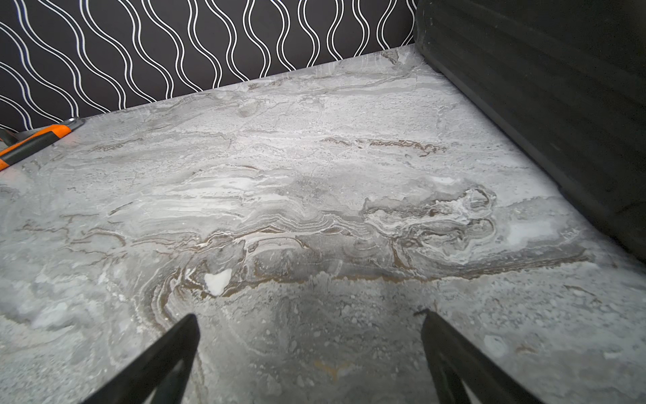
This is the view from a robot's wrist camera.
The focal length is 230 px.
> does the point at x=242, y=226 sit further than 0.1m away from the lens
Yes.
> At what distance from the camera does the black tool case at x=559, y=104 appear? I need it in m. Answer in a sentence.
From where the picture was taken, the black tool case at x=559, y=104 is about 0.151m away.
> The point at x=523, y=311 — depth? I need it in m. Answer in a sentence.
The camera's distance to the point at x=523, y=311 comes out to 0.134m.
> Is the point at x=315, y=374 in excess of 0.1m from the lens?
Yes.
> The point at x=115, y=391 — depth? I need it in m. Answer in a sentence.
Judging by eye, the point at x=115, y=391 is 0.060m from the camera.
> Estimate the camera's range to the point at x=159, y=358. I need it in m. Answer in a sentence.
Along the camera's viewing axis, the point at x=159, y=358 is 0.072m out.
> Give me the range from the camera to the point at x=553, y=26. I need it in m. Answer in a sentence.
Seen from the camera, the point at x=553, y=26 lies at a depth of 0.143m.
